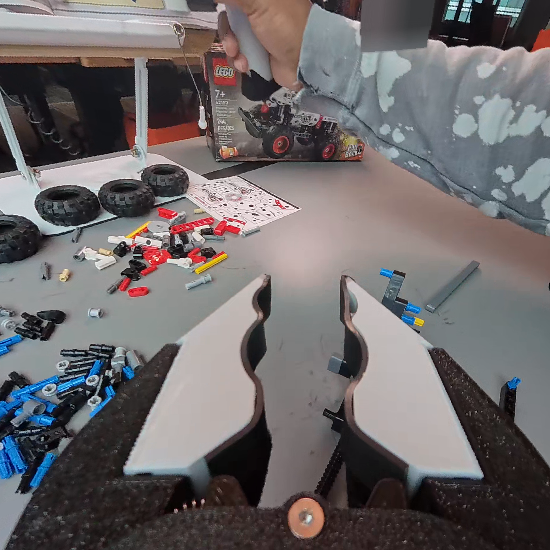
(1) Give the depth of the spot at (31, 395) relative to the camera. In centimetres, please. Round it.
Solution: approximately 21 centimetres
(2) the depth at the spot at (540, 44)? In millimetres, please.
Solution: approximately 2046 millimetres
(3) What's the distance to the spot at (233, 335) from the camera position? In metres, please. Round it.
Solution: approximately 0.10 metres
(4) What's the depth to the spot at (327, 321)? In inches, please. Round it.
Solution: approximately 11 inches
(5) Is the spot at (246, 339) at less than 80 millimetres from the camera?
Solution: no
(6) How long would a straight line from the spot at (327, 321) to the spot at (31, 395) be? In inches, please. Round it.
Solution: approximately 8 inches
